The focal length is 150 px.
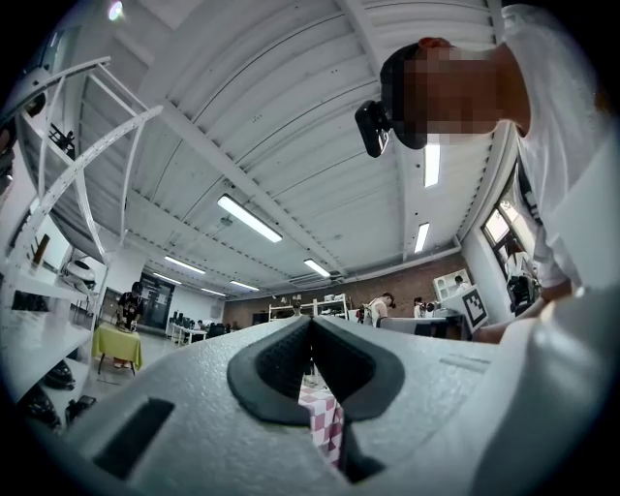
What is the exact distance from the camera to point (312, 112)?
4.092 feet

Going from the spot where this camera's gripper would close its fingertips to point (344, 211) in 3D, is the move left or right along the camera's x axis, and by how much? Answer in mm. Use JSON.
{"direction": "right", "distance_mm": 598}

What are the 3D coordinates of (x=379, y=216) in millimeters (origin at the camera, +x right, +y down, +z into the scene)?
(1333, -569, 2664)

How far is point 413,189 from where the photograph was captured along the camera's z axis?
2.091 metres

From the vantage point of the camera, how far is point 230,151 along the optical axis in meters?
1.524

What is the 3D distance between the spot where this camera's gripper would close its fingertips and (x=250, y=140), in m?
2.012

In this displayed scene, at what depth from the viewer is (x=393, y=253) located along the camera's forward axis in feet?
12.921

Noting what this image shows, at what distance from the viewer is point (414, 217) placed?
8.786ft

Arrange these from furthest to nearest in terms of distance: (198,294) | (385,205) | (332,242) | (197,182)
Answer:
(198,294)
(332,242)
(385,205)
(197,182)

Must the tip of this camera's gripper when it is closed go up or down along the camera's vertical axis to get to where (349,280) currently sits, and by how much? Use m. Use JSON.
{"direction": "down", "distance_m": 1.136}

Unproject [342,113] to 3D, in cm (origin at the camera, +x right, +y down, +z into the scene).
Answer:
(34.5, -144.1, 125.3)

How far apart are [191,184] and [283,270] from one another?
135.89 inches

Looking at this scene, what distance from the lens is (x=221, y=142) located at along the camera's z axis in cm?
140.8

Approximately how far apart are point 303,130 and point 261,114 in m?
0.505

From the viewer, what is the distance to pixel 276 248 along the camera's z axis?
3.481 metres

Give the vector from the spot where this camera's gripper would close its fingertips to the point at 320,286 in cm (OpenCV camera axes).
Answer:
(33.6, 143.6, 510.9)

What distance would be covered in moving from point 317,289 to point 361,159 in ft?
14.733

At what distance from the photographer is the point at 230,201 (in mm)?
1767

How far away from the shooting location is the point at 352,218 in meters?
2.708

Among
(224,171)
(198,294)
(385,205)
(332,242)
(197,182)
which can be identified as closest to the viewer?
(224,171)

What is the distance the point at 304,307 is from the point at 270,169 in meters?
4.535

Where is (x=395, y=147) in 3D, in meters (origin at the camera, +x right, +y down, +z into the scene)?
(1.103, -1.275, 1.530)

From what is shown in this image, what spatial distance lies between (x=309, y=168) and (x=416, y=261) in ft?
13.820

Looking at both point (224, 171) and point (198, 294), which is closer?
point (224, 171)

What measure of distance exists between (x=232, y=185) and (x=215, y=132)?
2.622 feet

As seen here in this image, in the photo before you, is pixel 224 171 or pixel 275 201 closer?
pixel 224 171

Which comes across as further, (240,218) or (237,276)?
(237,276)
